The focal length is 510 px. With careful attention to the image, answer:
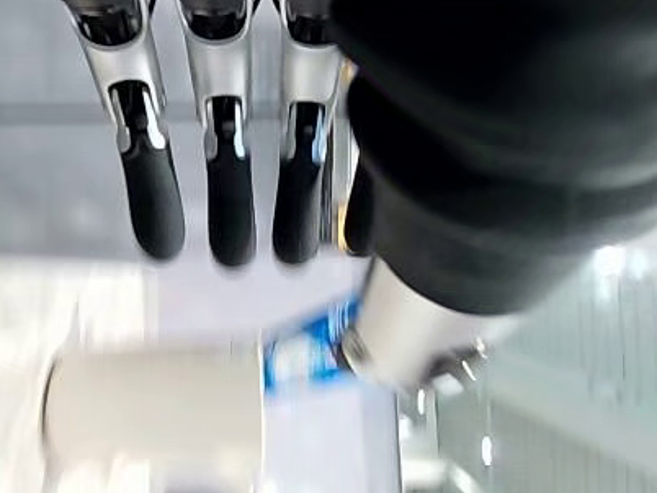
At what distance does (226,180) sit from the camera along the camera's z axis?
14.8 cm

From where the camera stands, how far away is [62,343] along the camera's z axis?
11.09 inches

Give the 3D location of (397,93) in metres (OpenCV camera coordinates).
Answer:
(0.008, -0.019, 0.064)

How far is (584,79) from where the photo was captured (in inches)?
2.11

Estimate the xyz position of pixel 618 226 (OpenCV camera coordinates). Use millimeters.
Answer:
(37, -3, 68)

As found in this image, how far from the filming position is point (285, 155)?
0.474 feet

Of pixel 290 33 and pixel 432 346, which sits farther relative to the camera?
pixel 432 346

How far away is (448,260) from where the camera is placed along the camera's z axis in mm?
93

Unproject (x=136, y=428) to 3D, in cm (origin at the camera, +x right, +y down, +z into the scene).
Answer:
(-10.5, 9.9, 27.0)

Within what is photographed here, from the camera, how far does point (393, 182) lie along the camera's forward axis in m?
0.074

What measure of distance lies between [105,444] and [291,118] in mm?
220

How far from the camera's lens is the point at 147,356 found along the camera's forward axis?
282 mm

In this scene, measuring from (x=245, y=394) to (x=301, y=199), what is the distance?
17.2 cm

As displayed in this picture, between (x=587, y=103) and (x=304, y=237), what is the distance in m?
0.096

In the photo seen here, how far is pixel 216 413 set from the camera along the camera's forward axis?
0.276 meters

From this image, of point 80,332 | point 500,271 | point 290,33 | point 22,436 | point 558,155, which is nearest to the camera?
point 558,155

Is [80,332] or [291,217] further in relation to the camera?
[80,332]

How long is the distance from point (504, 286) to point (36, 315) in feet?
0.768

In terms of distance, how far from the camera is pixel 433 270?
9.8 centimetres

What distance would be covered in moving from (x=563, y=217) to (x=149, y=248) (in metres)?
0.128

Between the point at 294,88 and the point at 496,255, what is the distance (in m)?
0.076

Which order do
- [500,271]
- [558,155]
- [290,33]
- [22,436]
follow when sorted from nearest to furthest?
[558,155] < [500,271] < [290,33] < [22,436]

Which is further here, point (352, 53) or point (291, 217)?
point (291, 217)
